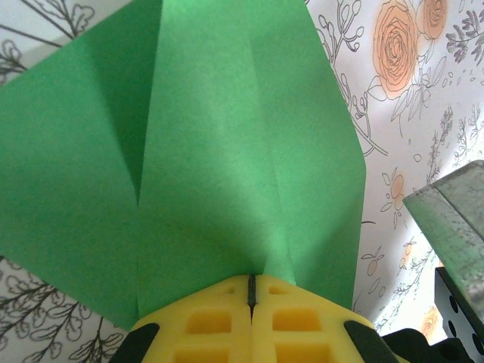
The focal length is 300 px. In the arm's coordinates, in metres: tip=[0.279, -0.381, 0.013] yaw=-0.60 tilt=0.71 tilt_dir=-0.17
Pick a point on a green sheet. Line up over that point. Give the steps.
Green sheet: pixel (180, 151)
Where the gripper would land: (248, 288)
Offset right in the image: about -0.023 m
Offset up in the image: about 0.046 m
Image right, in the arm's axes = (cos(yaw), sin(yaw)) = (cos(-0.60), sin(-0.60)) = (0.825, -0.565)
Image up, in the arm's axes = (-sin(yaw), cos(yaw)) = (0.565, 0.825)
Move = offset right * image right + offset up * image up = -0.023 * (0.825, -0.565) + 0.046 * (0.565, 0.825) = (0.007, 0.051) m
New position = tip + move = (0.279, -0.381) + (0.007, 0.051) = (0.286, -0.330) m
Length of the move = sqrt(0.007^2 + 0.051^2) = 0.051 m
Lined up before the move (within 0.02 m)? 0.051 >= 0.02, so no
